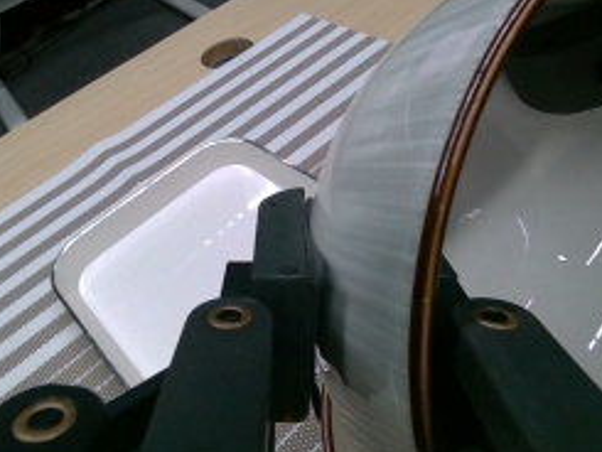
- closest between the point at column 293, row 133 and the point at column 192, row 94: The point at column 293, row 133.
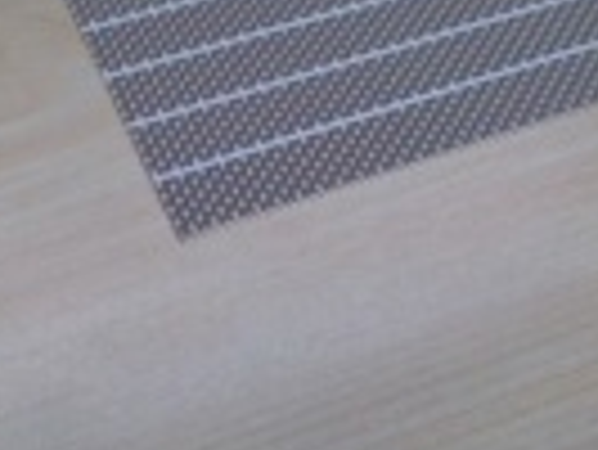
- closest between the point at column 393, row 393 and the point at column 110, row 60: The point at column 393, row 393.
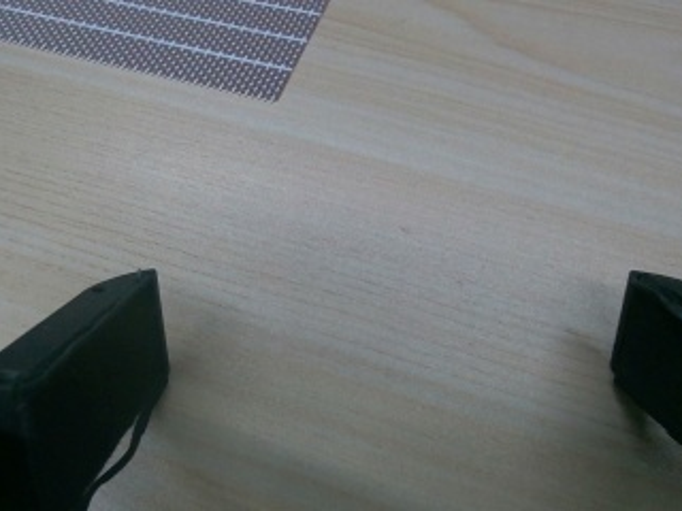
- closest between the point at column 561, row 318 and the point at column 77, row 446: The point at column 77, row 446.
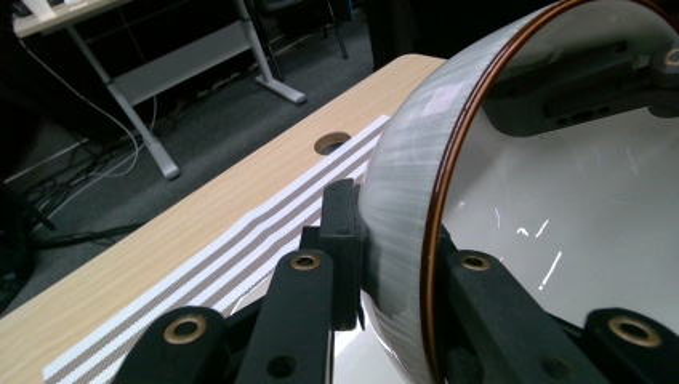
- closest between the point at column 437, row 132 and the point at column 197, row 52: The point at column 437, row 132.
